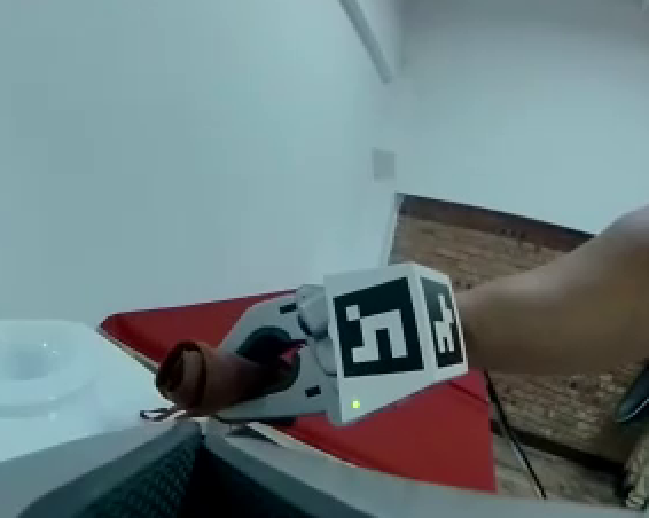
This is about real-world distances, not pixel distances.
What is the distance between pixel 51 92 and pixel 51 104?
0.020 m

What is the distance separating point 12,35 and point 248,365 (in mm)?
609

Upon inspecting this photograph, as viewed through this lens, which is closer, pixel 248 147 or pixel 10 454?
pixel 10 454

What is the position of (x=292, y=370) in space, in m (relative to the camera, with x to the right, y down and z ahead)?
(-0.023, 0.089, 0.274)

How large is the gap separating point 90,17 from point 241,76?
0.488m

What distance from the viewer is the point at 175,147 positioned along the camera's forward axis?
735 mm

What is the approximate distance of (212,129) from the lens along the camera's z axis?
0.841 meters

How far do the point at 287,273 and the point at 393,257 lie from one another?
4.071 feet

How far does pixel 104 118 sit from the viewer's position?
0.543m

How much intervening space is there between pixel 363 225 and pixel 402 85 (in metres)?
1.006

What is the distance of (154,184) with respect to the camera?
70.1 centimetres

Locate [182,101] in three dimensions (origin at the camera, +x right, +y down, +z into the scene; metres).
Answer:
(-0.309, -0.376, 0.725)

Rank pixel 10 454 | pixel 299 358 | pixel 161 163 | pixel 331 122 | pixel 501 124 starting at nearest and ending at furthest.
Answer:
pixel 10 454, pixel 299 358, pixel 161 163, pixel 331 122, pixel 501 124

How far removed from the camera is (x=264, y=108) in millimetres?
1048

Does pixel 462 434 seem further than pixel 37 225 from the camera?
Yes

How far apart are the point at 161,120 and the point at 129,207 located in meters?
0.212

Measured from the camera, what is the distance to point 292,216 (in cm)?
137.4

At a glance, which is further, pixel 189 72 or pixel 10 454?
pixel 189 72

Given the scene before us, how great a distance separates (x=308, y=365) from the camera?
267 mm

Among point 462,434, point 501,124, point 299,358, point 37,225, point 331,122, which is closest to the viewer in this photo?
point 299,358

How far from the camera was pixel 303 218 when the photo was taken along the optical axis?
4.829 ft

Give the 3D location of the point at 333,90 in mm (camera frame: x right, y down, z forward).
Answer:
(71, -739, 1506)

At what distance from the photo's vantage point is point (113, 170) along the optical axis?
59.0cm
